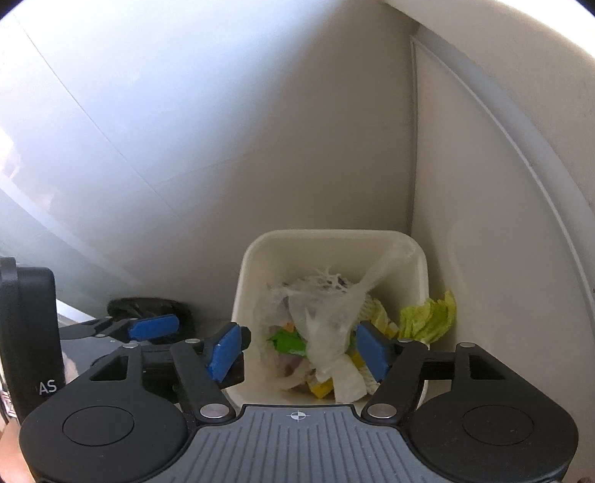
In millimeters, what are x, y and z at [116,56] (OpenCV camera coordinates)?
(-160, -168, 173)

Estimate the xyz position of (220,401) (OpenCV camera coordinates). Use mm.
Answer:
(-18, 37, 56)

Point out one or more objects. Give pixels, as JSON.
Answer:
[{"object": "lettuce leaf", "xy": [428, 316]}, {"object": "green wrapper", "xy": [287, 341]}, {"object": "white rectangular bin", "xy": [321, 234]}, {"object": "crumpled clear plastic bag", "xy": [321, 312]}, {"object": "crumpled black bag", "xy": [146, 304]}]

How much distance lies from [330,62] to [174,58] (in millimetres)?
136

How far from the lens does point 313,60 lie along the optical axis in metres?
0.210

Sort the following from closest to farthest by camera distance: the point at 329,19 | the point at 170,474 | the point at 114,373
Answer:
the point at 170,474 < the point at 114,373 < the point at 329,19

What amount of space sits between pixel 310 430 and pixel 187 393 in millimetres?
31

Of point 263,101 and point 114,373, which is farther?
point 263,101

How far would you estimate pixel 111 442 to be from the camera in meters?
0.035

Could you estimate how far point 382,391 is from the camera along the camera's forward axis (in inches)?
2.32

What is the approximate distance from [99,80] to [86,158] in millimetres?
108

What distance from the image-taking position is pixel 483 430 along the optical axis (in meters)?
0.039

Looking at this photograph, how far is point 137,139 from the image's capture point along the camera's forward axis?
25.5 cm

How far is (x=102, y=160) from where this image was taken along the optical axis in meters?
0.265

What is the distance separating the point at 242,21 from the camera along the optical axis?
6.82 inches

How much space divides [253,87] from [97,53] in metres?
0.156

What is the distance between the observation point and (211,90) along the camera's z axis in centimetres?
22.8

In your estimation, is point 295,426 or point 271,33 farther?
point 271,33
